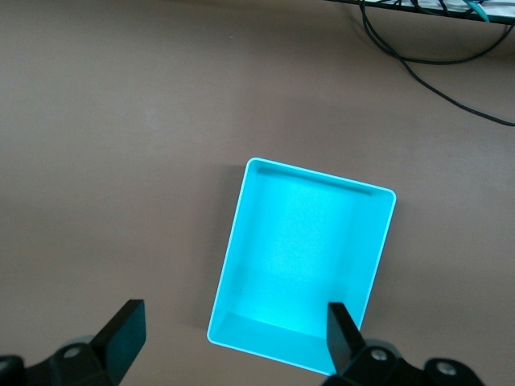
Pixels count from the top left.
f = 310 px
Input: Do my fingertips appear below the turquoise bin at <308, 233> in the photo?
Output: yes
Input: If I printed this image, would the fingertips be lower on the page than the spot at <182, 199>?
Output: yes
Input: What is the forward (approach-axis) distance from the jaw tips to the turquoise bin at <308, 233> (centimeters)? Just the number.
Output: 42.8
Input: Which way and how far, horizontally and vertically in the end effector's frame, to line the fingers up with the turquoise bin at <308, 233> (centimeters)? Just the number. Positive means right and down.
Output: (+10.9, +6.6)
